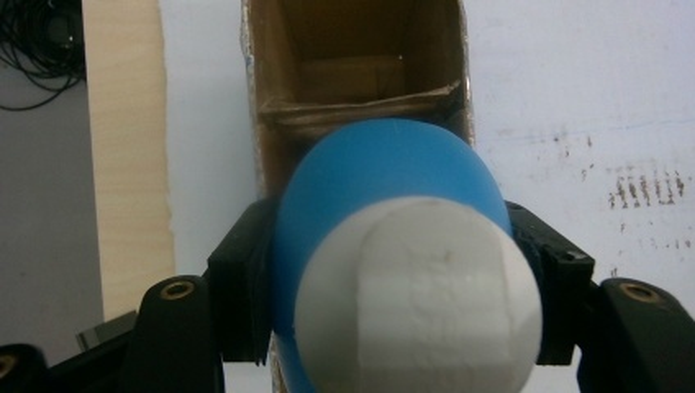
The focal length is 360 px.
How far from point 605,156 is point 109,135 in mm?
490

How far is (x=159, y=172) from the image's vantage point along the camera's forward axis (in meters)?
0.355

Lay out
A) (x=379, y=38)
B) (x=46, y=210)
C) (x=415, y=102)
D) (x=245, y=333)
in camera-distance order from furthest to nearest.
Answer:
(x=46, y=210)
(x=379, y=38)
(x=415, y=102)
(x=245, y=333)

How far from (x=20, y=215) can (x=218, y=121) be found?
111.3 centimetres

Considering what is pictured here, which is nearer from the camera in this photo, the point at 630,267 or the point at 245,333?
the point at 245,333

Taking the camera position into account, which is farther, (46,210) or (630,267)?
(46,210)

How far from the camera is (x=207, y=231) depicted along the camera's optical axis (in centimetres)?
34.3

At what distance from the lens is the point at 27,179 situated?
1.053m

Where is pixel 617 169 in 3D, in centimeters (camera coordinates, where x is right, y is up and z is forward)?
(25.5, 2.6, 33.5)

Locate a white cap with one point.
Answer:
[418,298]

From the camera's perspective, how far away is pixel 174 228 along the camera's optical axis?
1.131ft

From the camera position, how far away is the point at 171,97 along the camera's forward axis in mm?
348

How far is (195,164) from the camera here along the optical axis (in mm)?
345

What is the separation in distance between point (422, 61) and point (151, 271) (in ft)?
1.046

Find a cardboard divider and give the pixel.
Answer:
(361, 105)

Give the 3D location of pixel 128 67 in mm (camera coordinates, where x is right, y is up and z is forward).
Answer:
(-224, 132, 361)

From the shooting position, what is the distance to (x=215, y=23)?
34.8 centimetres

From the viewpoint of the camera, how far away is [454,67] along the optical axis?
0.583 feet

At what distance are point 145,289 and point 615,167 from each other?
47.4cm
